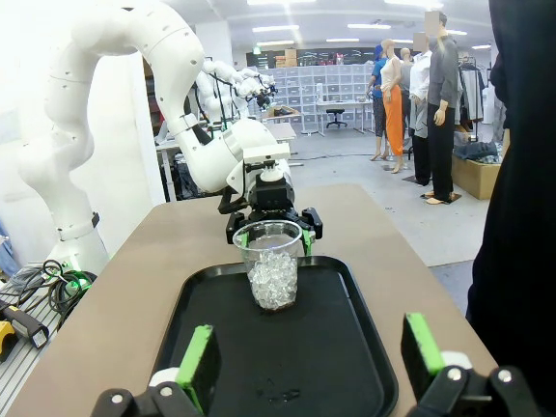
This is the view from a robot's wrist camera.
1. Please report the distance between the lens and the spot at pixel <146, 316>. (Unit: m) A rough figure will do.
0.47 m.
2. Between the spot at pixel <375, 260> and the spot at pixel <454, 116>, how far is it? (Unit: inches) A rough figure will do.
116 in.
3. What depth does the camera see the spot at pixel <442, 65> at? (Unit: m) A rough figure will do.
2.64 m.
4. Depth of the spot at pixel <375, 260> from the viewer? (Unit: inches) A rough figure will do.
21 in.
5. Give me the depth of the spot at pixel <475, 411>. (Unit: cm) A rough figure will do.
8 cm.
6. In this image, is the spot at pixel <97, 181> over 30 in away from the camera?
Yes.
